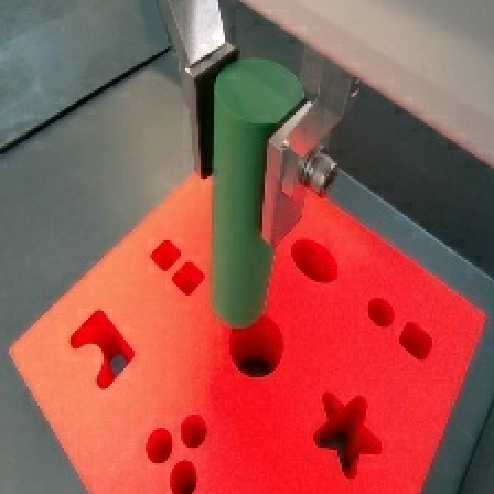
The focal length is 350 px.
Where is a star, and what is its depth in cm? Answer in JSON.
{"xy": [345, 431], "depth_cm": 23.4}
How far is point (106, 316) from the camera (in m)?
0.238
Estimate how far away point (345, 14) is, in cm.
7.0
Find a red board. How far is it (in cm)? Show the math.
Location: (327, 415)
Edge pixels: (57, 306), (436, 450)
Size in pixels = √((436 − 57)² + (450 − 306)²) = 405 px
Real size ≈ 25.0 cm
Depth = focal length × real size / size in pixels = 350 × 25.0 / 405 = 21.6 cm
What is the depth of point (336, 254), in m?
0.259
